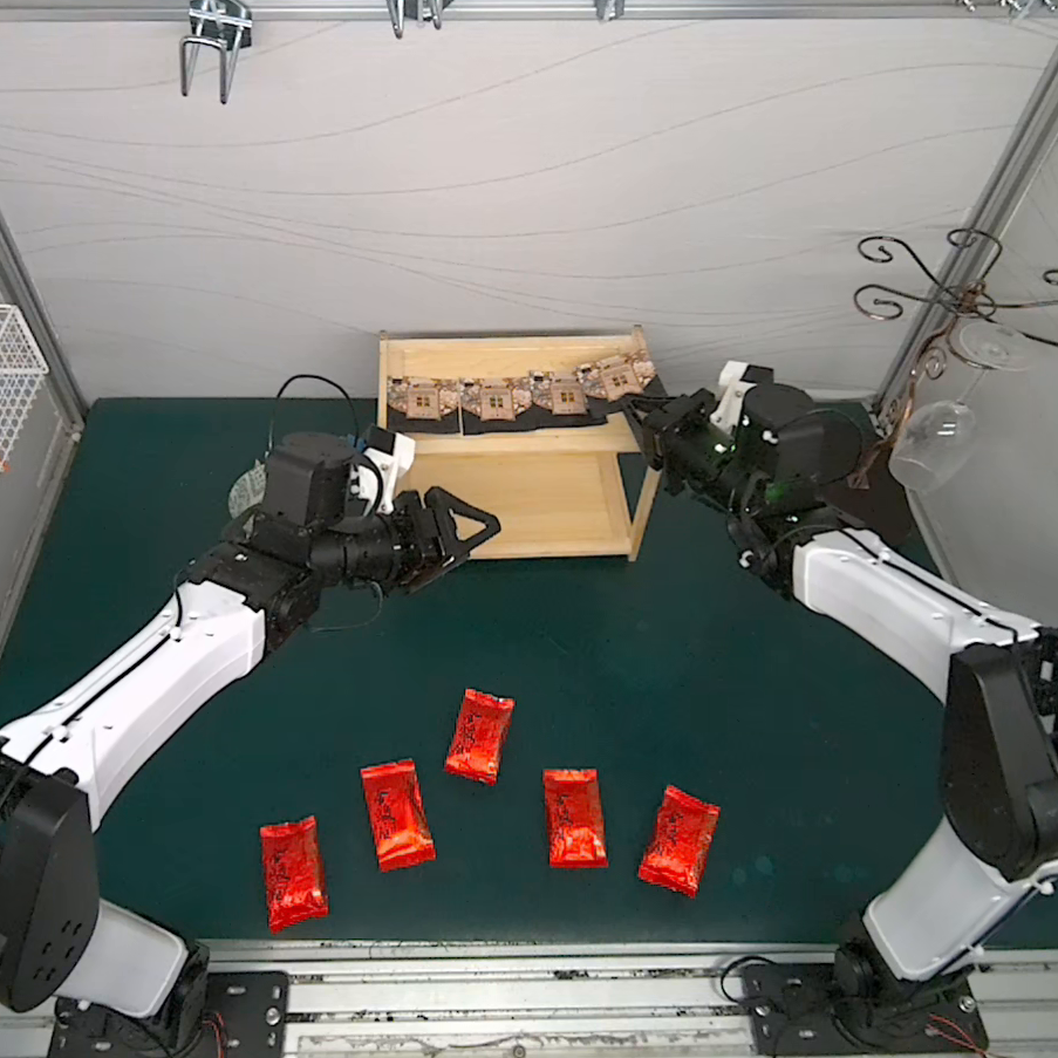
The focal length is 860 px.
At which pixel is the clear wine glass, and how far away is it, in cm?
(935, 425), 92.2 cm
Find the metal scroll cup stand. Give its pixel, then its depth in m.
(879, 302), 0.877 m
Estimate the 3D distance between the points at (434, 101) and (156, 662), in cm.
68.4
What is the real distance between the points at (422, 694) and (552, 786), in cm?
17.5
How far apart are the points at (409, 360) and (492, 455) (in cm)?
17.2
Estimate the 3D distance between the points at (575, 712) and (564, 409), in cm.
33.2
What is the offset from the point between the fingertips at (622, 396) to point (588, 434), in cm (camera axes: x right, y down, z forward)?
-3.1, 3.7, 2.5
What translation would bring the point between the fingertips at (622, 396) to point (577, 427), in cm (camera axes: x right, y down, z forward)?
-4.4, 3.0, 2.6
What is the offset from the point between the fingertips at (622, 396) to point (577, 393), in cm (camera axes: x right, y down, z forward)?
-3.9, -1.0, 5.6
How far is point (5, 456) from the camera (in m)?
0.750
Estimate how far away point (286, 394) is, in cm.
65.2
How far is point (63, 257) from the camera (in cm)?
107.0
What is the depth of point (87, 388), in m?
1.245
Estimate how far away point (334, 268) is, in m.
1.090
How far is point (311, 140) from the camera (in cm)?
96.0
